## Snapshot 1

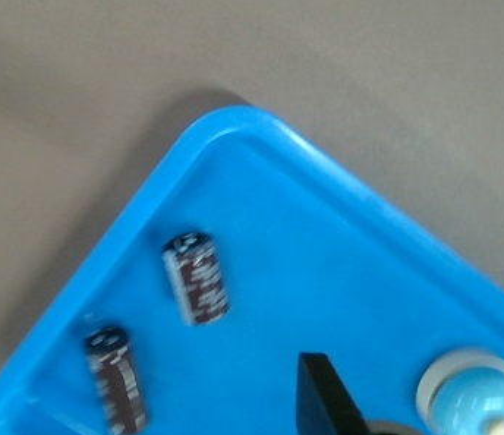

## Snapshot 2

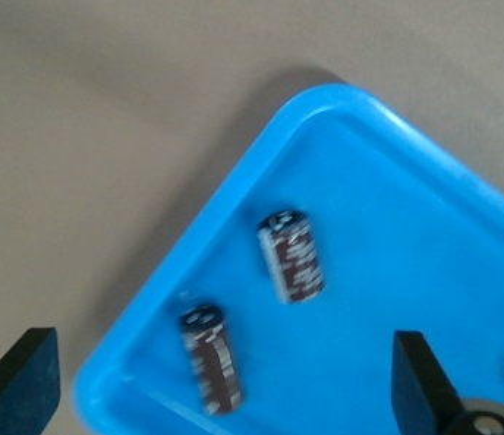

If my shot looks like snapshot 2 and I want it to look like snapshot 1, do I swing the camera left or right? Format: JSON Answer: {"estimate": "right"}
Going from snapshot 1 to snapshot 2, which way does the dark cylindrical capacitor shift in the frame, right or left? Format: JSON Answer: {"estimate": "right"}
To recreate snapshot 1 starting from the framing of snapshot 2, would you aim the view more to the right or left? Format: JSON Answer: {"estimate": "right"}
